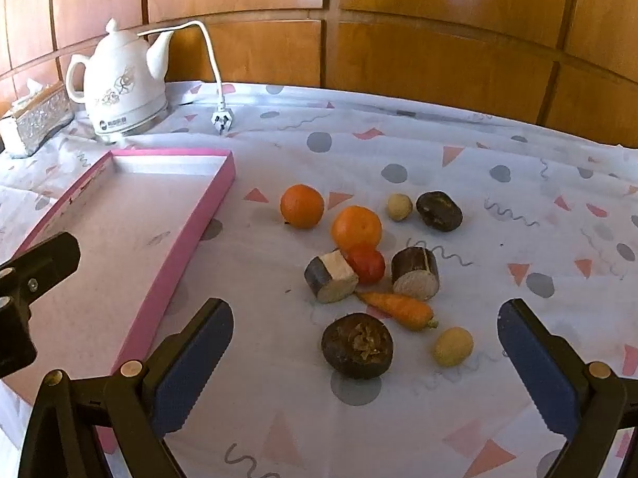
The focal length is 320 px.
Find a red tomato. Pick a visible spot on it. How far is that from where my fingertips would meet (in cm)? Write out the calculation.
Where the fingertips would meet: at (367, 293), depth: about 12.9 cm
Red tomato: at (370, 265), depth: about 23.3 cm
Forward = object depth - fingertip depth = 23.3 - 12.9 = 10.4 cm
Right of the fingertips: about 0.3 cm
Down from the fingertips: about 0.8 cm
Straight-line distance = sqrt(forward^2 + right^2 + down^2) = sqrt(10.4^2 + 0.3^2 + 0.8^2) = 10.4 cm
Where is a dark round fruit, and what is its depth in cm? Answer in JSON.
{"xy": [358, 348], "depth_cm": 17.4}
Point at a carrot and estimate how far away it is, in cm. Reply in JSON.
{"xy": [411, 313], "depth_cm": 20.7}
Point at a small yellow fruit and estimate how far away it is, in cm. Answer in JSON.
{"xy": [454, 346], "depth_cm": 18.4}
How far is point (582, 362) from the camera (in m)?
0.064
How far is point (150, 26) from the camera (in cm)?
45.9
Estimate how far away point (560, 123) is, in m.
0.493
